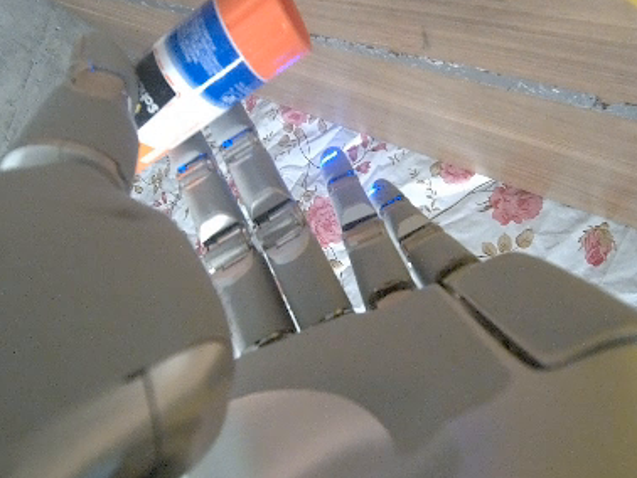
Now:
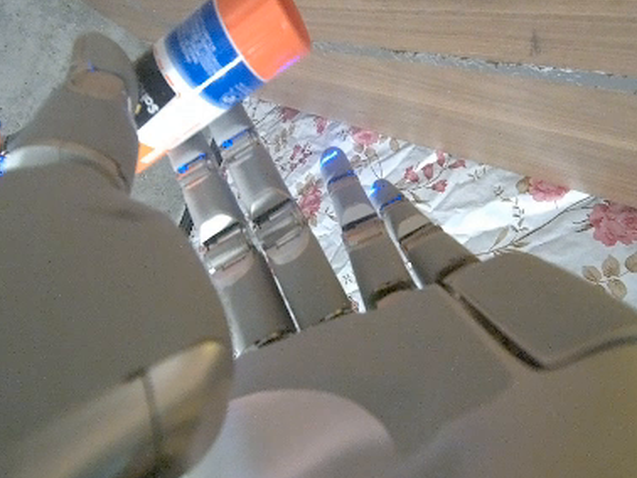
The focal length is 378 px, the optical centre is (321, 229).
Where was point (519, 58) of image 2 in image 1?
[415, 50]
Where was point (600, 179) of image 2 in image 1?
[498, 165]
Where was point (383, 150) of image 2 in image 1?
[311, 131]
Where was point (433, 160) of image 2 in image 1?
[358, 143]
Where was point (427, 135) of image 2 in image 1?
[351, 118]
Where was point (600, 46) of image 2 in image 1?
[477, 45]
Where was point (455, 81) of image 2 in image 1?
[366, 68]
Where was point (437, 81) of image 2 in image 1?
[350, 67]
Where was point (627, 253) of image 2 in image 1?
[518, 231]
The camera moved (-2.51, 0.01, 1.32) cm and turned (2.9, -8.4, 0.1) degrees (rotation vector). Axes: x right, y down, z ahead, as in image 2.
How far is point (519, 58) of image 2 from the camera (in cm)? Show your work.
Same point in image 1: (415, 50)
Lens distortion: small, but non-square pixels can throw off triangulation
Depth ≈ 25.0 cm
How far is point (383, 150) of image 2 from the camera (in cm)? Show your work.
Same point in image 1: (311, 131)
Lens distortion: small, but non-square pixels can throw off triangulation
Depth ≈ 61.6 cm
